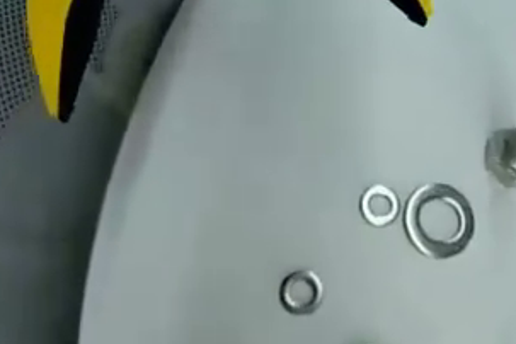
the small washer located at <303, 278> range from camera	15.9 cm
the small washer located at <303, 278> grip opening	1.9 cm
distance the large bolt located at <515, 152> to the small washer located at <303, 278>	11.8 cm
